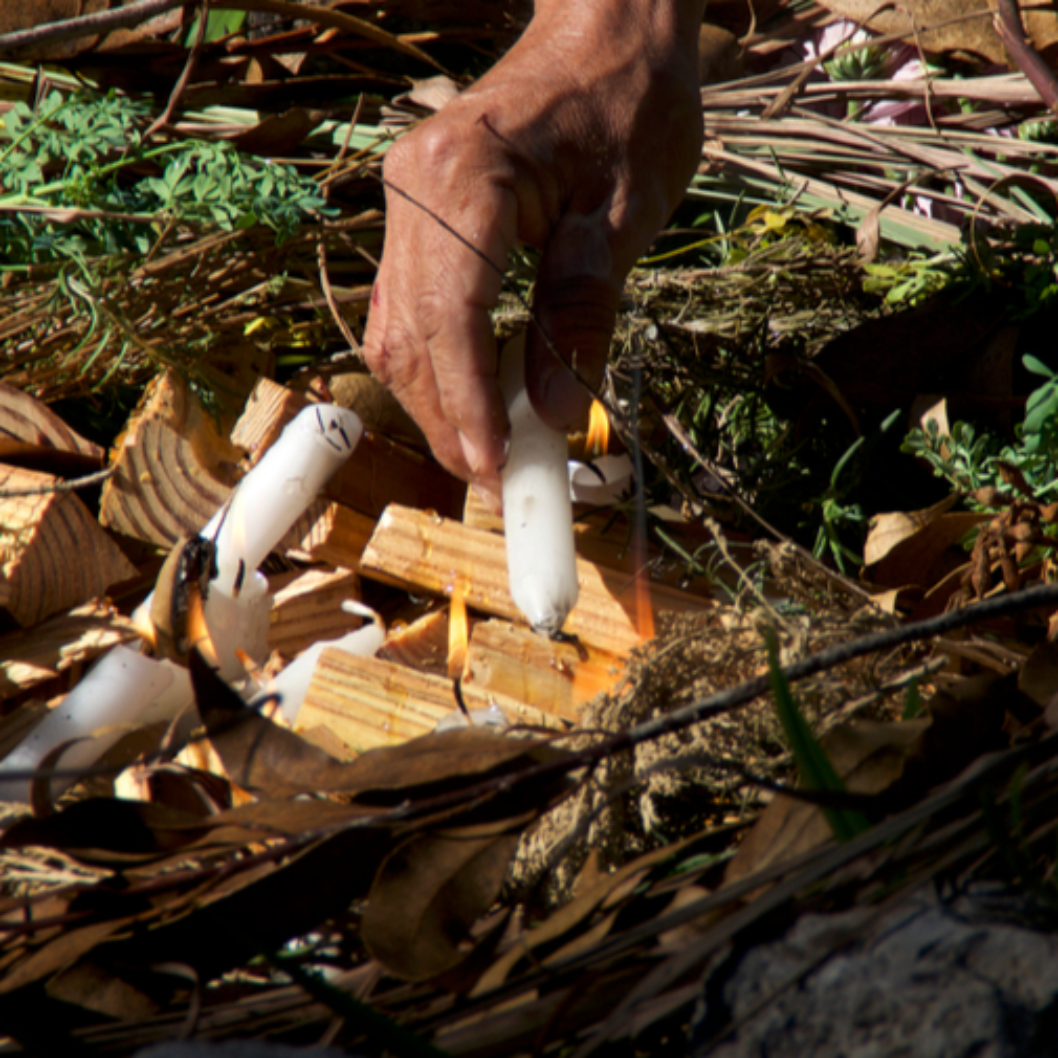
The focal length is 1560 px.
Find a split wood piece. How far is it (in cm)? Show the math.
Pixel: (491, 577)
Edge pixels: (371, 539), (709, 612)
Size in pixels = √((709 - 371)² + (612 - 539)²) = 346 px
Actual size ≈ 8.2 cm
Distance from the camera = focal length × actual size / size in pixels = 1560 × 8.2 / 346 = 37.0 cm
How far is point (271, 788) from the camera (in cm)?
24.7
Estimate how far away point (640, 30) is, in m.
0.36
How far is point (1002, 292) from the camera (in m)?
0.40
